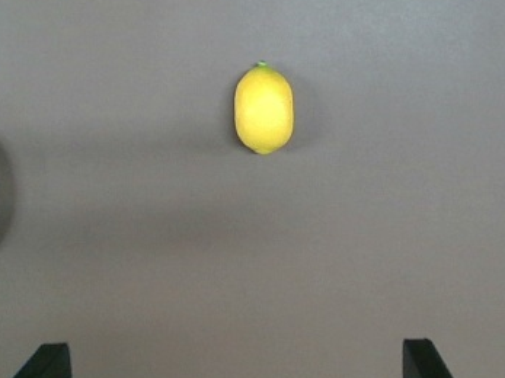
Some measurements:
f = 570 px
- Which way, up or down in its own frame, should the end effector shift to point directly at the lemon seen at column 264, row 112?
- up
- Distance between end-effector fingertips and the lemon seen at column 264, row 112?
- approx. 395 millimetres
